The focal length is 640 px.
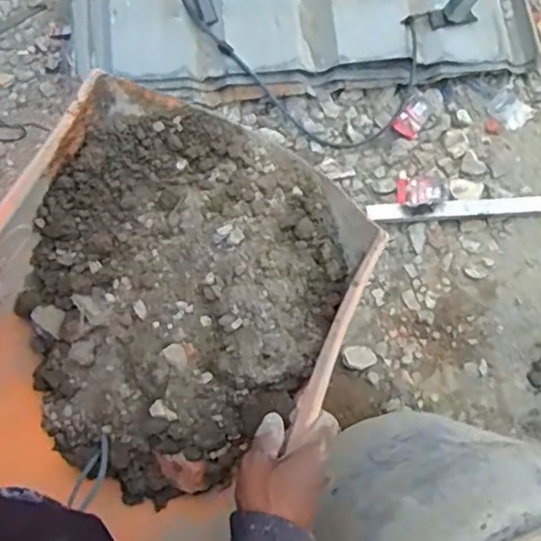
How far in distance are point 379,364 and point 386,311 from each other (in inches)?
4.77

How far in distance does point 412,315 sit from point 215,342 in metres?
0.928

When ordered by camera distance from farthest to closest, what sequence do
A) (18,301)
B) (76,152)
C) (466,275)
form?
1. (466,275)
2. (18,301)
3. (76,152)

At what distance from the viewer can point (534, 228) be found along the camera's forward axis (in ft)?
4.964

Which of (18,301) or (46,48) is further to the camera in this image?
(46,48)

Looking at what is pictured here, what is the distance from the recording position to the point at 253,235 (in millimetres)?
576

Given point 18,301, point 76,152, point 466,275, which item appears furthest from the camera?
point 466,275

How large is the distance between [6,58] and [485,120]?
1.200 metres

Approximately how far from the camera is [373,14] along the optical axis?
4.968ft

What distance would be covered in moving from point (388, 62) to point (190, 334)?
1127mm

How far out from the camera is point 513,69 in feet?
5.216

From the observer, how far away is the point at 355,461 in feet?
3.054

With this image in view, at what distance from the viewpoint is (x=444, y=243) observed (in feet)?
4.872

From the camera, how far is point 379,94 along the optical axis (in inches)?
61.33

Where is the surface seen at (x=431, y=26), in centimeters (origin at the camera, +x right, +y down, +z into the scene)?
(39.5, -59.9, 152.7)

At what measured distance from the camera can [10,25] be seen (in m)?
1.560

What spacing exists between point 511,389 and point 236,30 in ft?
3.376

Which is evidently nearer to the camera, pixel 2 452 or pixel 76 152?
pixel 76 152

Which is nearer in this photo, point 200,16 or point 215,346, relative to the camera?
point 215,346

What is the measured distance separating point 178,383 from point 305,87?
3.609 feet

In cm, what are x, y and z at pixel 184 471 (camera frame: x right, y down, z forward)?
(-8.1, 19.0, 61.7)

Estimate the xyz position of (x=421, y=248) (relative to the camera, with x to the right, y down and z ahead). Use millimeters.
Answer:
(352, -53, 1480)

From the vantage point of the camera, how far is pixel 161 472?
627 mm
